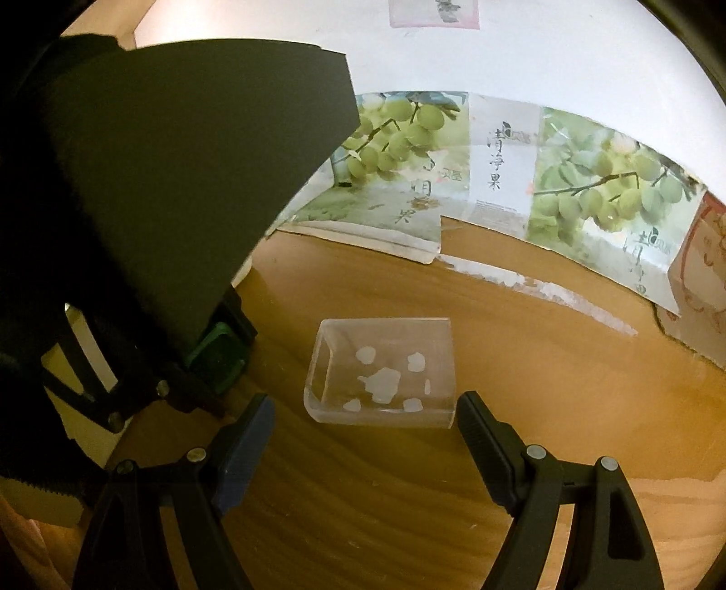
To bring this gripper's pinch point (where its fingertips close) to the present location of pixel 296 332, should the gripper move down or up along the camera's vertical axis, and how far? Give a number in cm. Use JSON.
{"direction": "up", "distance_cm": 2.9}

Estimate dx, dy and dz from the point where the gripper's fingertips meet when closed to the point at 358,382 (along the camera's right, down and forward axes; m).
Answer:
(-0.006, -0.006, 0.006)

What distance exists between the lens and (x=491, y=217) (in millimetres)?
207

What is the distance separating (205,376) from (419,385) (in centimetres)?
10.6

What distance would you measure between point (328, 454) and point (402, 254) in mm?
136

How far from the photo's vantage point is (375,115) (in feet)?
0.664

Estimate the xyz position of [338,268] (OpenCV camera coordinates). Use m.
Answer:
(-0.020, -0.036, 0.192)

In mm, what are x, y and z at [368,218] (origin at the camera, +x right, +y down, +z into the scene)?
(0, -87, 228)

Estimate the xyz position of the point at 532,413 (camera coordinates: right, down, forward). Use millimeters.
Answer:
(77, 43, 110)

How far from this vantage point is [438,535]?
0.085 m

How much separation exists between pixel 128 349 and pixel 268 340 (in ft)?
0.297

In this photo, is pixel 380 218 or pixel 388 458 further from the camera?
pixel 380 218

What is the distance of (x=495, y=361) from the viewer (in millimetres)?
131

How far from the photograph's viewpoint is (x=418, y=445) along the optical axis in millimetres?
111

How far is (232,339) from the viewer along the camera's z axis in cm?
13.2

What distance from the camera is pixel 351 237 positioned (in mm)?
212

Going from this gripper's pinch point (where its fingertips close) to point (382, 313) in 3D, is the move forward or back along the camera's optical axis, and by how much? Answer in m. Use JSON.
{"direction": "forward", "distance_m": 0.032}

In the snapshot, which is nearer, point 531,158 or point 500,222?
point 531,158

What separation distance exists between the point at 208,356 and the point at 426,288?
12.9 cm

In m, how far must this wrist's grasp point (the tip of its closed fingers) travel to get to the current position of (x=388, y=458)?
0.031

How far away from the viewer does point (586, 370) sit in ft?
0.380

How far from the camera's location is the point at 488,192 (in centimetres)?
20.8

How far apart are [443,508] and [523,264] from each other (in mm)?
159

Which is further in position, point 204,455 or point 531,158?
point 531,158

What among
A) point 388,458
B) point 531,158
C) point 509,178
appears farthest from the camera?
point 509,178

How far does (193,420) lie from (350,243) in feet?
0.537

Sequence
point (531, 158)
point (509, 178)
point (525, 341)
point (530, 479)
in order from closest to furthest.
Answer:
1. point (530, 479)
2. point (525, 341)
3. point (531, 158)
4. point (509, 178)
